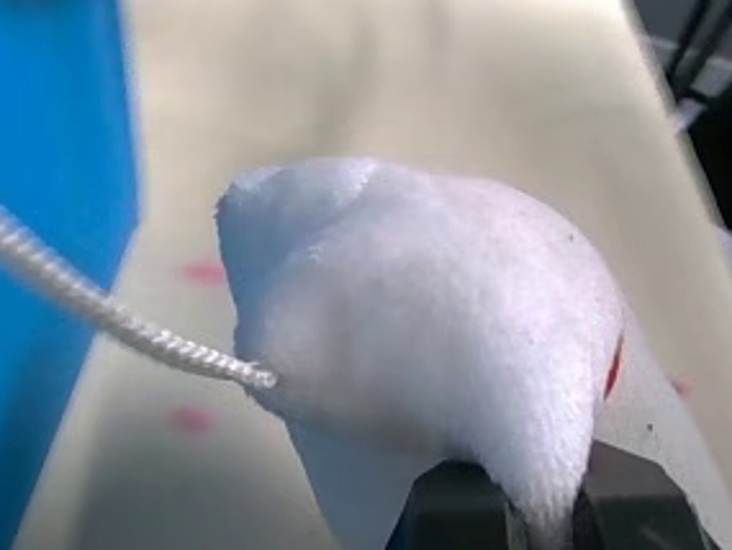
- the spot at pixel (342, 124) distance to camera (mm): 244
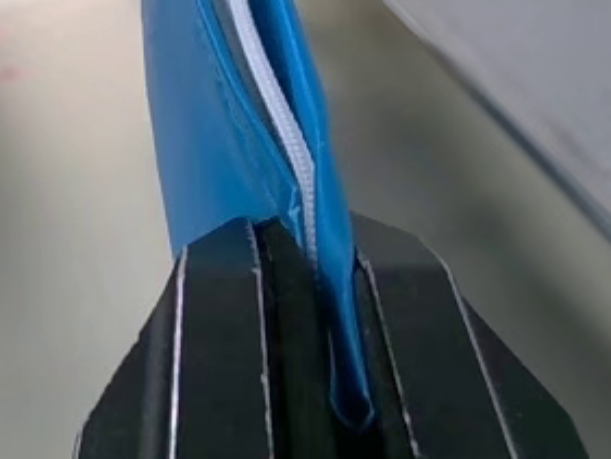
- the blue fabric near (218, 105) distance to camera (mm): 109
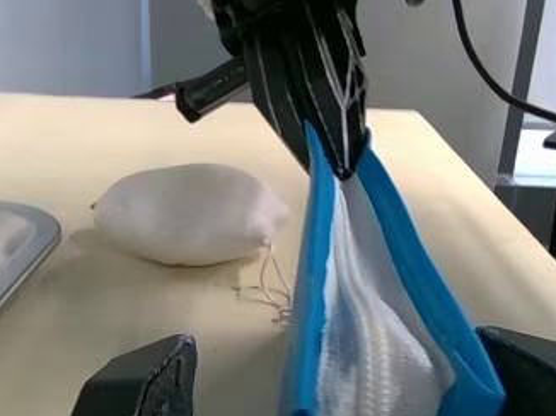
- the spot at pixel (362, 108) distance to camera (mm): 212
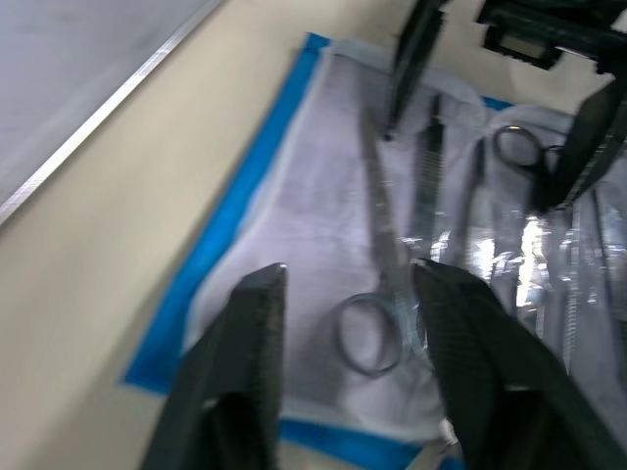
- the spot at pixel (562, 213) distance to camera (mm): 154
